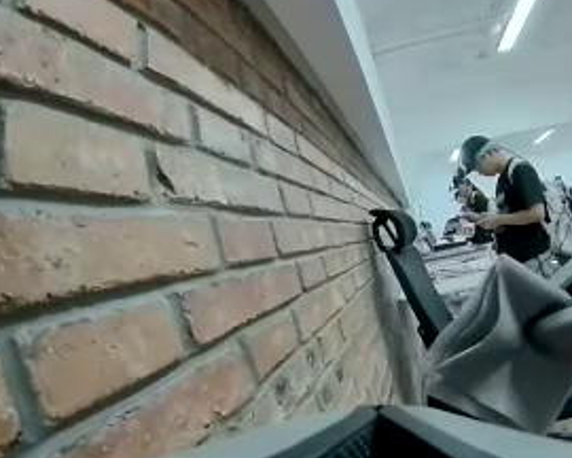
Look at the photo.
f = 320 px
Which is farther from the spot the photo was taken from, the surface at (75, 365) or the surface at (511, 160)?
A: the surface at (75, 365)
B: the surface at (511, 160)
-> B: the surface at (511, 160)
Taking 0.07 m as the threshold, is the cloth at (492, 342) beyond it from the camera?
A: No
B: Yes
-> B: Yes
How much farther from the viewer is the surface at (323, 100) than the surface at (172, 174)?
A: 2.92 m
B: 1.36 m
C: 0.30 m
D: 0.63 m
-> D: 0.63 m
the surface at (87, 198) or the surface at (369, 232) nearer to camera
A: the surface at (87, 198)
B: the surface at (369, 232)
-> A: the surface at (87, 198)
